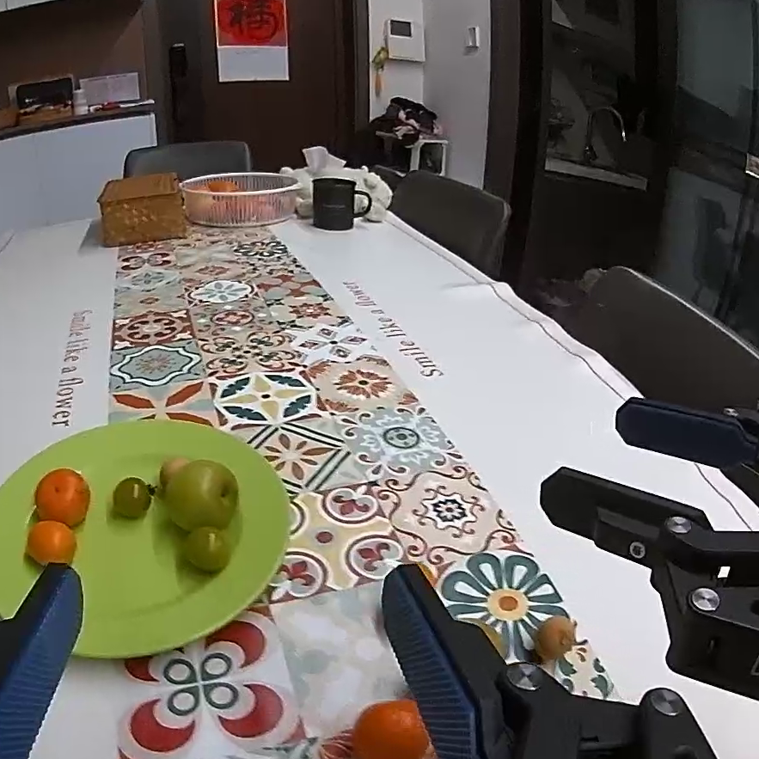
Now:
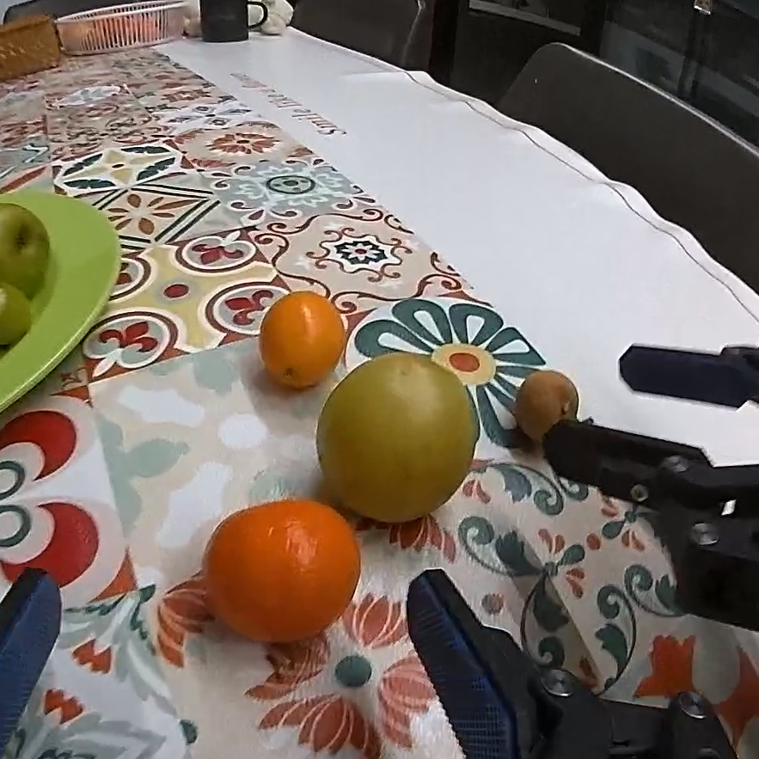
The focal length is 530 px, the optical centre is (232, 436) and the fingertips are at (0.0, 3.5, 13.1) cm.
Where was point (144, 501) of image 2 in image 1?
[310, 688]
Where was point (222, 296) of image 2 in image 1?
[355, 545]
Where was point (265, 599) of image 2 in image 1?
[381, 747]
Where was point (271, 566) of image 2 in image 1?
[387, 730]
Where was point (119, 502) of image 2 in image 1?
[295, 688]
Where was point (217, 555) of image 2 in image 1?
[359, 725]
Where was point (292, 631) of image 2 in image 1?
out of view
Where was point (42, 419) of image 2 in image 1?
[240, 627]
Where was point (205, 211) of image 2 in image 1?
[339, 462]
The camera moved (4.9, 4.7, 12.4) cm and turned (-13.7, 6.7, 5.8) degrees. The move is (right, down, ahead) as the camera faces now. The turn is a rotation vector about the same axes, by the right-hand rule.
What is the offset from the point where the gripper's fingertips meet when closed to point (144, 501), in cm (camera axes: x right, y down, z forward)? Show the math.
Match in image 1: (310, 688)
Lens distortion: too large to triangulate
Depth by eye ≈ 17.1 cm
Right of the camera = (x - centre x) × depth / focal length = (144 - 232) × 17.1 / 530 = -2.8 cm
Down from the camera = (y - centre y) × depth / focal length = (501 - 436) × 17.1 / 530 = 2.1 cm
From the fingertips = (right, down, depth) - fingertips = (-2.8, 2.1, 17.1) - (0.0, 3.5, 13.1) = (-2.8, -1.4, 4.0) cm
Would the fingertips close on that exact spot? no
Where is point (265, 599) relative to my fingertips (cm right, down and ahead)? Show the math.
Match in image 1: (381, 747)
Lens distortion: too large to triangulate
Depth by eye ≈ 11.8 cm
Right of the camera ≈ 0.8 cm
Down from the camera ≈ 3.8 cm
From the fingertips = (right, down, depth) - fingertips = (0.8, 3.8, 11.8) - (0.0, 3.5, 13.1) = (0.8, 0.3, -1.3) cm
Would the fingertips close on that exact spot? yes
